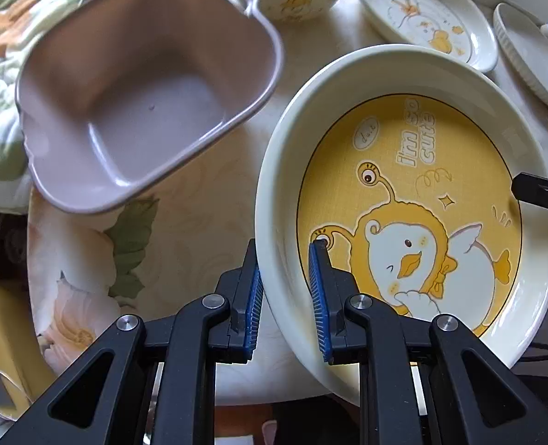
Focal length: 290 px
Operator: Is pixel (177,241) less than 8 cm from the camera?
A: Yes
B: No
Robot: B: No
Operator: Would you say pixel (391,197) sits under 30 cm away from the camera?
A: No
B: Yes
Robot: B: Yes
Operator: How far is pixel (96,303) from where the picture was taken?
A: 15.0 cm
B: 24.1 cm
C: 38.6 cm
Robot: A: 15.0 cm
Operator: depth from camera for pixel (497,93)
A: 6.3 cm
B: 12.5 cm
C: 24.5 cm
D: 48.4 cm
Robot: B: 12.5 cm
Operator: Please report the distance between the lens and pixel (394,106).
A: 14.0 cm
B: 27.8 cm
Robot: A: 14.0 cm
